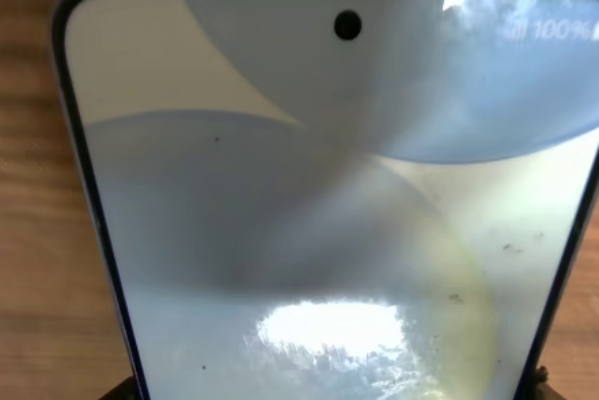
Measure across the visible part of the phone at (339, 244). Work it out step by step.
Actual size: about 7.6 cm
Edges: (101, 244), (577, 244)
Apparent size = 577 - 101 = 476 px
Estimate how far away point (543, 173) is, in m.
0.063
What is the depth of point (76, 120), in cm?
6.2
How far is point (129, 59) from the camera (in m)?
0.057
